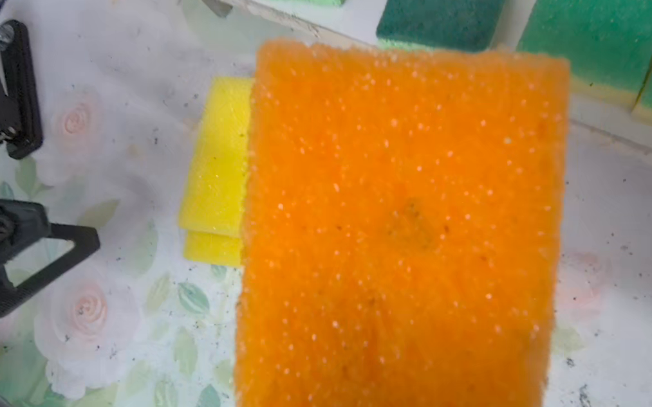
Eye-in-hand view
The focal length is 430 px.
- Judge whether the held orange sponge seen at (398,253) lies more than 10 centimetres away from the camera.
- No.
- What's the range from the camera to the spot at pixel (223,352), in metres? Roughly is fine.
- Approximately 0.35 metres.
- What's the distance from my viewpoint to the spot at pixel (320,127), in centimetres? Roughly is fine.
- I'd say 9 centimetres.
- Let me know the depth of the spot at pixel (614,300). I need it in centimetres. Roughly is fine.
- Depth: 25 centimetres.
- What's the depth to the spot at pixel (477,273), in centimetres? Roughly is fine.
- Around 8 centimetres.
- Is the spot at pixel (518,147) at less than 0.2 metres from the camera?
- Yes.
